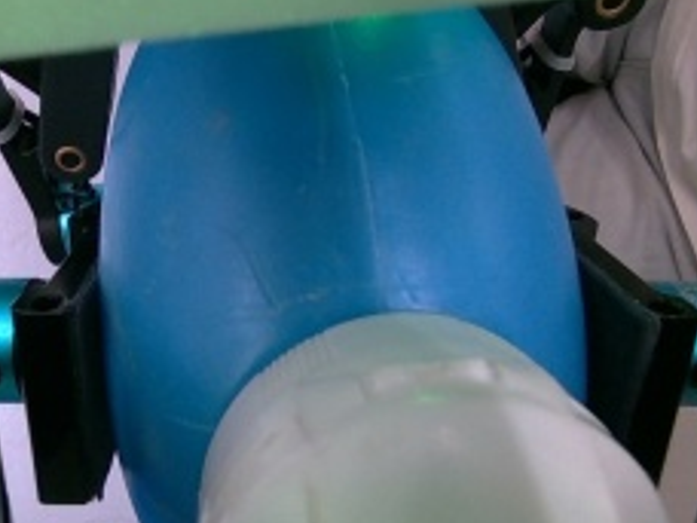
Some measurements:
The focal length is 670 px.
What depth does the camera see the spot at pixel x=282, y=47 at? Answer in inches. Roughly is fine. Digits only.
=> 3
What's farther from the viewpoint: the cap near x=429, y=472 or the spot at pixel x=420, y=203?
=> spot at pixel x=420, y=203
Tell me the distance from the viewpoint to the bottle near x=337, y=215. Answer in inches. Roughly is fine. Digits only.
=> 3
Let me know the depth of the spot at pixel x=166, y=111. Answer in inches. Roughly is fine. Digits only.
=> 3
